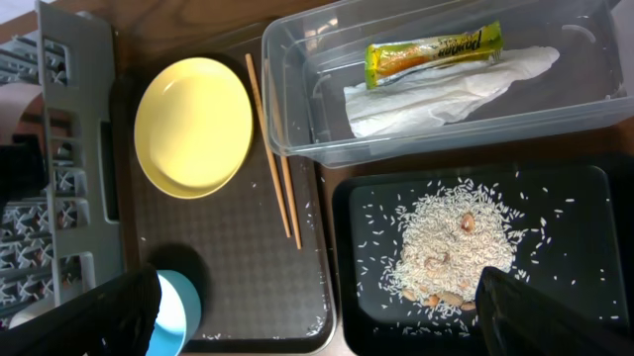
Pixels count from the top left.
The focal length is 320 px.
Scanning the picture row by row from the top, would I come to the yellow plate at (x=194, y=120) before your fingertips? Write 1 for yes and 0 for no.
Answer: 1
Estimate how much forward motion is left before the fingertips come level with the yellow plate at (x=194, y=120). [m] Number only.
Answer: 0.359
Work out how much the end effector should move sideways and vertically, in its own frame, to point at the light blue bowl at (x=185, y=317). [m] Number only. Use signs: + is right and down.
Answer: [-0.151, 0.234]
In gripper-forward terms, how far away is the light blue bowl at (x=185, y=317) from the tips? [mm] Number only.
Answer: 198
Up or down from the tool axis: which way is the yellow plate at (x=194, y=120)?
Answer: down
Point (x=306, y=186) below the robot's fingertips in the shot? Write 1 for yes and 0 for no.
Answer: 0
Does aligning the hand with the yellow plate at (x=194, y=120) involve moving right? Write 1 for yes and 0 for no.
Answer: 0
